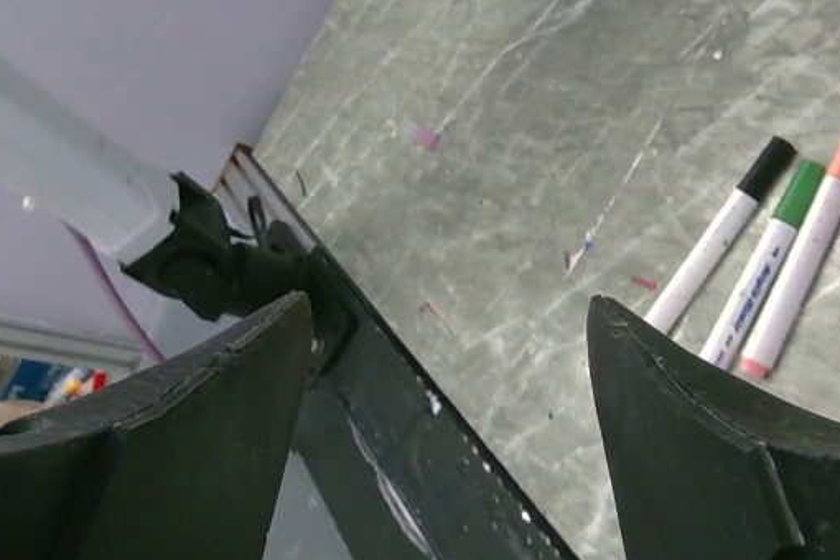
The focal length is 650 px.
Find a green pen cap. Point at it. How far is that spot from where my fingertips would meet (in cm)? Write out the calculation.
Where the fingertips would meet: at (445, 312), depth ~ 14.9 cm
Green pen cap: at (809, 173), depth ~ 28.7 cm
Forward = object depth - fingertip depth = 28.7 - 14.9 = 13.8 cm
Right of the fingertips ~ 15.7 cm
Down from the fingertips ~ -4.5 cm
Distance = sqrt(forward**2 + right**2 + down**2) = sqrt(13.8**2 + 15.7**2 + (-4.5)**2) = 21.4 cm
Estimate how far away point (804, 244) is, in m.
0.28
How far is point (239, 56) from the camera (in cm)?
73.9
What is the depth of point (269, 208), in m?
0.68
